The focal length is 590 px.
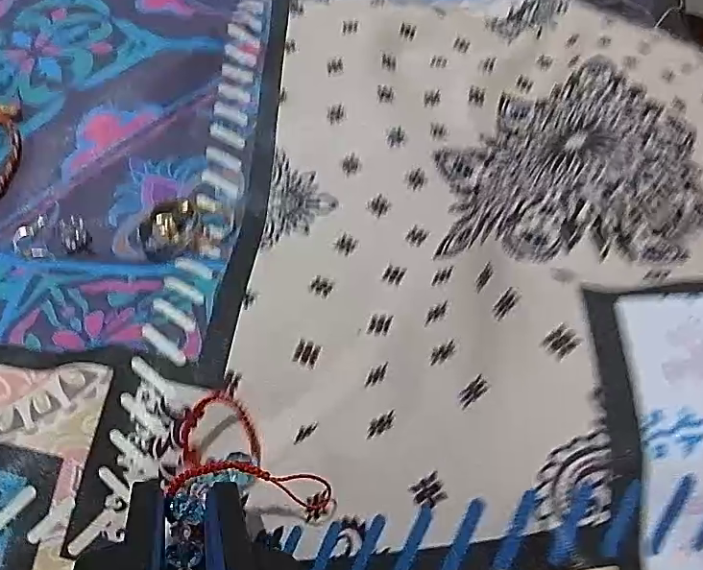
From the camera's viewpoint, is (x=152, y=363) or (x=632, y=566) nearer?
(x=632, y=566)

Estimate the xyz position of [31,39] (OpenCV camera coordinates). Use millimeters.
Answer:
(-134, -116, 223)

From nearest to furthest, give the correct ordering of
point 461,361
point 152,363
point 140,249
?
point 461,361 < point 152,363 < point 140,249

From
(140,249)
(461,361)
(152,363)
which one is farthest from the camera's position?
(140,249)

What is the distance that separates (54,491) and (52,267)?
80 mm

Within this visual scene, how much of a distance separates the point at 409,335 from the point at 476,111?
10.0 cm

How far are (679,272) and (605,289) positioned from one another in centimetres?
2.2

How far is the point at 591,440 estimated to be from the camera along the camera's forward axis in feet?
0.318

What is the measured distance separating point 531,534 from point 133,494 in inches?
2.96

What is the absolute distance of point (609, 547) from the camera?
8.6cm

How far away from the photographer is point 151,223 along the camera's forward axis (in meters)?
0.185

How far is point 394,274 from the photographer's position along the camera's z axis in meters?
0.178

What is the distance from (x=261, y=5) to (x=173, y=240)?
0.121 meters

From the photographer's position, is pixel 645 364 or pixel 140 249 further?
pixel 140 249

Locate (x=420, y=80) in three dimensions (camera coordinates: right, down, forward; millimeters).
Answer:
(29, -76, 214)

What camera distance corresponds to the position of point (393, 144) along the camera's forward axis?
20.1 centimetres

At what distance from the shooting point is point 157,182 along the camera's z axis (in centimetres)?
19.3

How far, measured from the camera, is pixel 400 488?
0.358 feet

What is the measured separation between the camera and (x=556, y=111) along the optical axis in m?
0.190

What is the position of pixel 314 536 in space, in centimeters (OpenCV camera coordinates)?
(-0.6, 5.0, 11.3)

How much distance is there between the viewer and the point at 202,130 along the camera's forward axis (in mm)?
203

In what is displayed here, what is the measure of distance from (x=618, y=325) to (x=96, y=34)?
0.226 m
